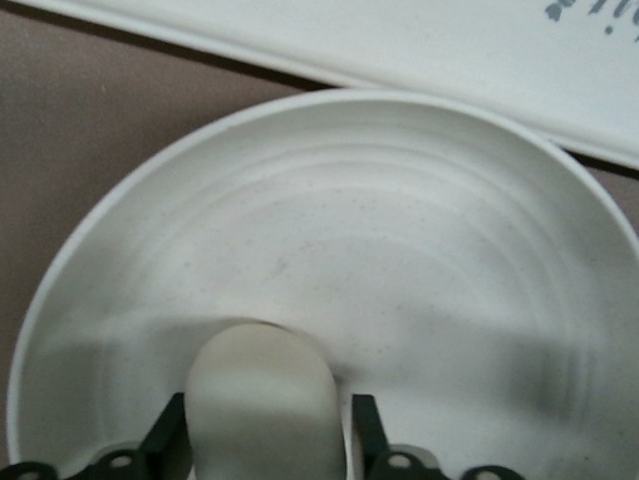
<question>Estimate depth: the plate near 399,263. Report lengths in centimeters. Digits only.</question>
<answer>15.5</answer>
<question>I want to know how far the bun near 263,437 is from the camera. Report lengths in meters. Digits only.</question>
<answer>0.130</answer>
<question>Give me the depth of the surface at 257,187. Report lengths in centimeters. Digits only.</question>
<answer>14.1</answer>
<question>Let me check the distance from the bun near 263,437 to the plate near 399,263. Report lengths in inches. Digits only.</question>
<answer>2.6</answer>
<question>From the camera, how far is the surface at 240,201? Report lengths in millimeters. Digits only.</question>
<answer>142</answer>
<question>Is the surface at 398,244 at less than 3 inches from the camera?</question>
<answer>no</answer>
